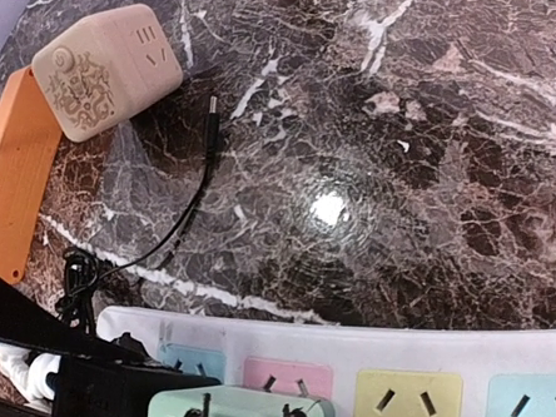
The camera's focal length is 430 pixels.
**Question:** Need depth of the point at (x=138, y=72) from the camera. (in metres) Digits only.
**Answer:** 0.20

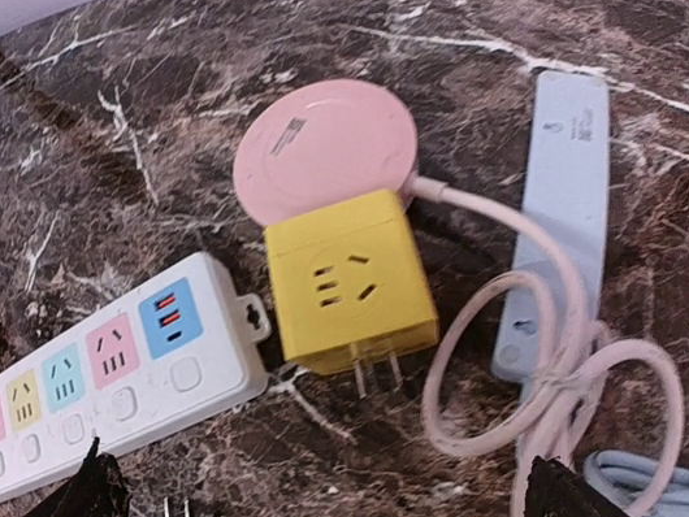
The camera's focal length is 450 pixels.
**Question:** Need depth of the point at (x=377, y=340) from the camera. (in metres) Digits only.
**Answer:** 0.17

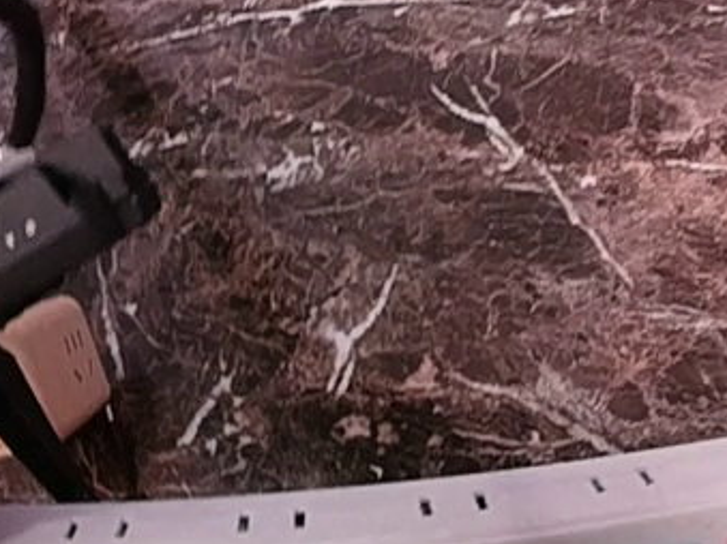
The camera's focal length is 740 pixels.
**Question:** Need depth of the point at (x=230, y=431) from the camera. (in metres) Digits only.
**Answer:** 0.31

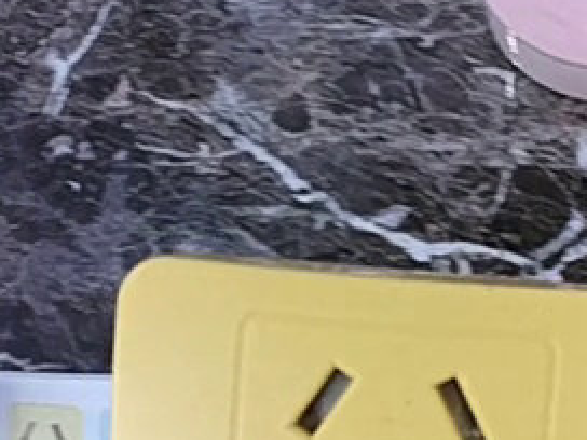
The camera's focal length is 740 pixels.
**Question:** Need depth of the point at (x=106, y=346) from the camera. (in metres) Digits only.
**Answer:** 0.29

